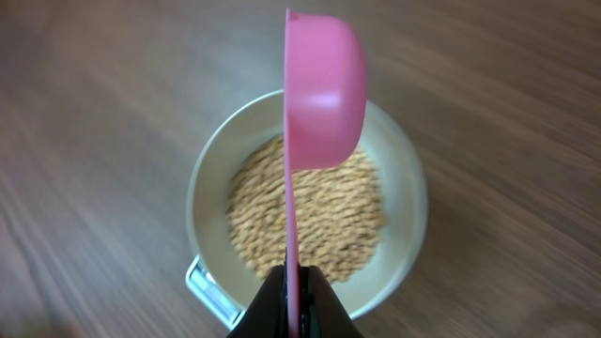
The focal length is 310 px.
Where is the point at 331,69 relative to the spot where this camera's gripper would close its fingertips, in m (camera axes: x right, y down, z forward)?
(0.014, -0.075, 0.027)

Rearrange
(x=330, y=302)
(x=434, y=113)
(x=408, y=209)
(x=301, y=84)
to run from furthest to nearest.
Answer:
(x=434, y=113), (x=408, y=209), (x=301, y=84), (x=330, y=302)

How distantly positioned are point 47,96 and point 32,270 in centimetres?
25.0

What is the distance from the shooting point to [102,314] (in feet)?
1.152

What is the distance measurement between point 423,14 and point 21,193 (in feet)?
1.867

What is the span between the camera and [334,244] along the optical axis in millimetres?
246

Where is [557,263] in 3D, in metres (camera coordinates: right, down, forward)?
(0.214, 0.078, 0.248)

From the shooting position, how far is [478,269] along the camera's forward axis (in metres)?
0.262

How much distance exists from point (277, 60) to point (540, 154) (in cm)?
28.0

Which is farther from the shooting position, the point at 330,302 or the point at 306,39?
the point at 306,39

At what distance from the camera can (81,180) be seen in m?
0.400

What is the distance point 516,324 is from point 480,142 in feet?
0.514

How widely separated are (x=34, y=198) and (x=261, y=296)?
49.5 cm

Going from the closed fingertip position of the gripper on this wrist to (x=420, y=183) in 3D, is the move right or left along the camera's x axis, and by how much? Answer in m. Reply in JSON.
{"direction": "right", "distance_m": 0.077}

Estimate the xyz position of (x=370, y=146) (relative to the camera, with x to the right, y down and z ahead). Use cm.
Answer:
(5.9, -1.7, 24.5)

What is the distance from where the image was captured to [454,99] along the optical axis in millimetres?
296

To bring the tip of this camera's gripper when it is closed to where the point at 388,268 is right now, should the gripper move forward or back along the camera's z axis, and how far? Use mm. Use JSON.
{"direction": "forward", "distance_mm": 114}

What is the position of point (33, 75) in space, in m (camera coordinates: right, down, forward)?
(-0.409, -0.144, 0.467)

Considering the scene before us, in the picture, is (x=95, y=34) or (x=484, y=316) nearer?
(x=484, y=316)

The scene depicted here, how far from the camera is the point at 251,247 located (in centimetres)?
25.3

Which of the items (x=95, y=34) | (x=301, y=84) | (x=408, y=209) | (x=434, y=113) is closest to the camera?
(x=301, y=84)

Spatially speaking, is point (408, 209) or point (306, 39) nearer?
point (306, 39)

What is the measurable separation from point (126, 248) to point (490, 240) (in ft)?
1.268

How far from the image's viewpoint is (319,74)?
0.121 m

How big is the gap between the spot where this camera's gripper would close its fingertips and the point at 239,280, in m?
0.152

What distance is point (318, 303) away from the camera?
0.067m

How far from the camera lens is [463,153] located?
28.4 centimetres
